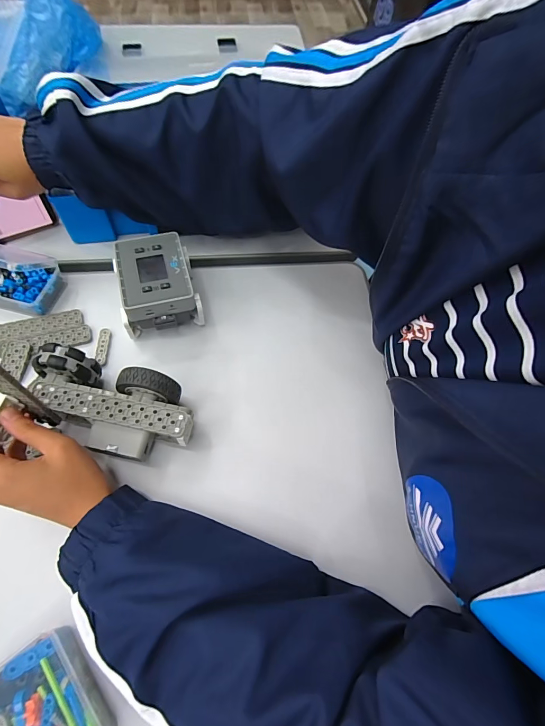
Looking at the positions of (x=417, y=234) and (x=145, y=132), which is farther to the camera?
(x=145, y=132)

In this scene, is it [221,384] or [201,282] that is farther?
[201,282]

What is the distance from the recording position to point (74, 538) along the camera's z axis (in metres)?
0.248

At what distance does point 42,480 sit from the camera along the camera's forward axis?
24.9 centimetres

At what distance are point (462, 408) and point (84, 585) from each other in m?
0.286

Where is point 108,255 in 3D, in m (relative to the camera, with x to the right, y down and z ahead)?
(-0.225, -0.141, 0.471)

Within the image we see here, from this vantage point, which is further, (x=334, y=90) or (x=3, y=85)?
(x=3, y=85)

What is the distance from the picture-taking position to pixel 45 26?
0.615 m

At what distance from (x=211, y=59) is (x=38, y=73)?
0.331 meters

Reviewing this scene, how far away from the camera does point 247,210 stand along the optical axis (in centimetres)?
41.5

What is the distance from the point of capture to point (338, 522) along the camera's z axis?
0.324 m

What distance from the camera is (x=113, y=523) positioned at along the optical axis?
25.5 cm

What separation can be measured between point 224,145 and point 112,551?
38.6 centimetres

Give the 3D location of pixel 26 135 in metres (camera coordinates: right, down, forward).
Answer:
(-0.263, -0.237, 0.375)

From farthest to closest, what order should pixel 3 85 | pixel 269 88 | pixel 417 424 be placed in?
1. pixel 3 85
2. pixel 269 88
3. pixel 417 424

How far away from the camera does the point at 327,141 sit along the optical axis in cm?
29.4

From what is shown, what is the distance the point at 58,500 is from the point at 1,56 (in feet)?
2.641

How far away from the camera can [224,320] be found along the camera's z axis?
432mm

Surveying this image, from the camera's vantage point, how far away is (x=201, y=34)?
0.805m

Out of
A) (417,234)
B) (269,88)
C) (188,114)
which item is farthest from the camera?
(188,114)

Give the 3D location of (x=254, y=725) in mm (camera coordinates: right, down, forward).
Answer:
(-11, 226, 191)

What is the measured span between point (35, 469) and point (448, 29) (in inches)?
15.40

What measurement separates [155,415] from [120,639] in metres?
0.174
